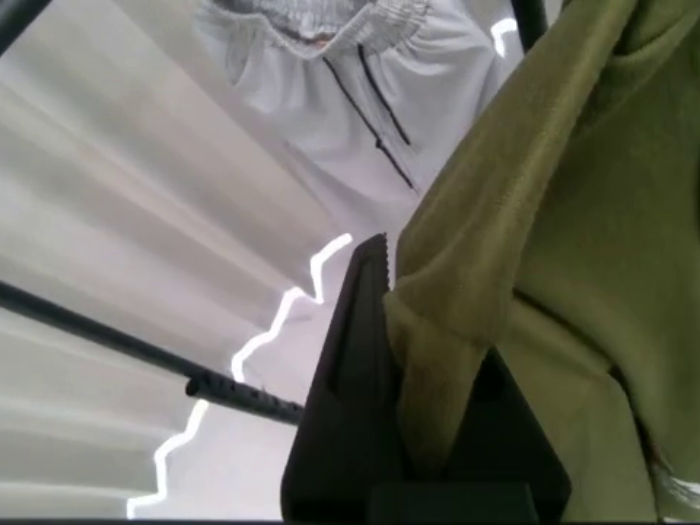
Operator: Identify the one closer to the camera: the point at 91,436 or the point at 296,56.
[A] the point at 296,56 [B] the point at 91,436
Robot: A
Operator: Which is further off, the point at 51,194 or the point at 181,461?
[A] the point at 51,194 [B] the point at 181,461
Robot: B
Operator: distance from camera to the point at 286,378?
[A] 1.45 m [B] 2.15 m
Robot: A
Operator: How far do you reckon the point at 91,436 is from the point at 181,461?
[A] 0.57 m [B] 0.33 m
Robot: B
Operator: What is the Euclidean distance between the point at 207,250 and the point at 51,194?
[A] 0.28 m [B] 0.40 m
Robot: B
